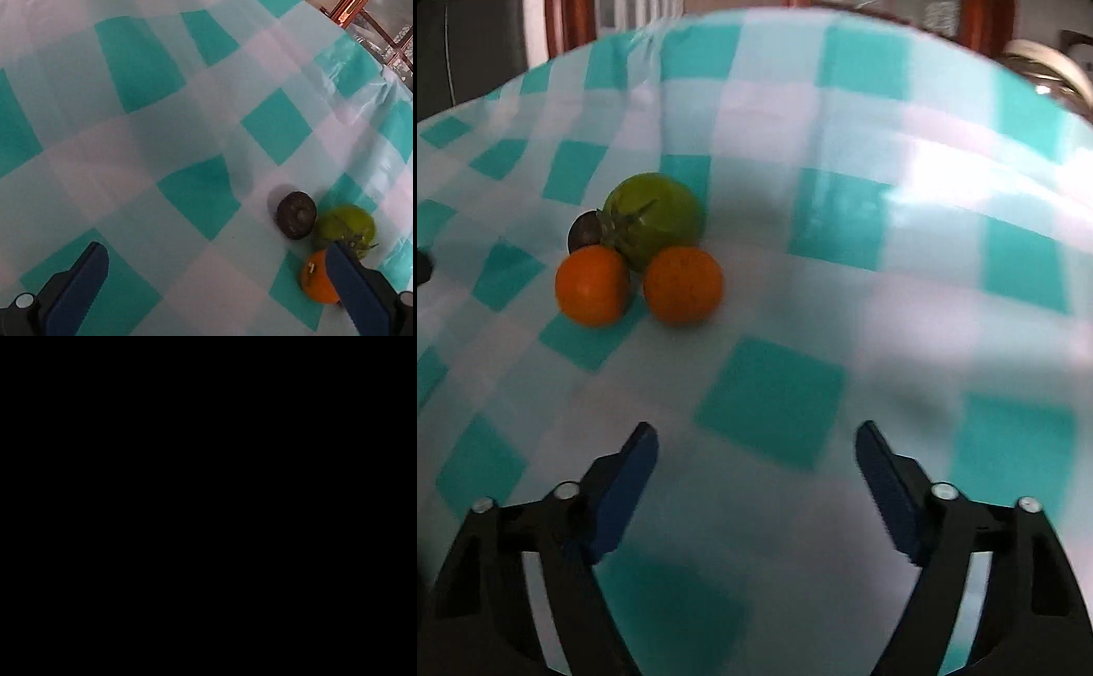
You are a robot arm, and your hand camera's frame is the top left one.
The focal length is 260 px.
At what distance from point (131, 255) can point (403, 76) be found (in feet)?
5.198

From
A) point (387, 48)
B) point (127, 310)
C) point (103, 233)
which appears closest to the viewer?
point (127, 310)

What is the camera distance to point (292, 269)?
0.646ft

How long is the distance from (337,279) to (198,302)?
0.084 meters

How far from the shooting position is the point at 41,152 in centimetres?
13.7

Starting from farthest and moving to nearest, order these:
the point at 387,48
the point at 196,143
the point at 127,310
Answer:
the point at 387,48 → the point at 196,143 → the point at 127,310

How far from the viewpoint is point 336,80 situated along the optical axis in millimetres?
241

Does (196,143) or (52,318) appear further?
(196,143)

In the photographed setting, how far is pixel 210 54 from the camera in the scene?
0.231 m

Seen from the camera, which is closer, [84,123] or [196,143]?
[84,123]

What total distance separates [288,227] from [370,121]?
0.466 feet

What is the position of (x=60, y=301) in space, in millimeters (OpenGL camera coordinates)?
(-45, -41, -65)

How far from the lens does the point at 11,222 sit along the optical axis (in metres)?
0.111

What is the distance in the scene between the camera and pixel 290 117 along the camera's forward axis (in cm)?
25.0

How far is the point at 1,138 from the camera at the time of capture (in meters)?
0.120

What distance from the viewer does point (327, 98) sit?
24.8cm

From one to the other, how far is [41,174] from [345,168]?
26.5cm

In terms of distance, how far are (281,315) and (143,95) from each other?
0.568ft

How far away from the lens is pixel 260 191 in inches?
9.17

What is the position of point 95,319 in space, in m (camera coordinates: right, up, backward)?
(-0.055, -0.073, -0.105)

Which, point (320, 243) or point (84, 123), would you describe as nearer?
point (84, 123)

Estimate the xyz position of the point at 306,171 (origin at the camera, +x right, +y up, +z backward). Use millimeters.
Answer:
(98, -3, -248)

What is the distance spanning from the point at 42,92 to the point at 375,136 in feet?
0.932
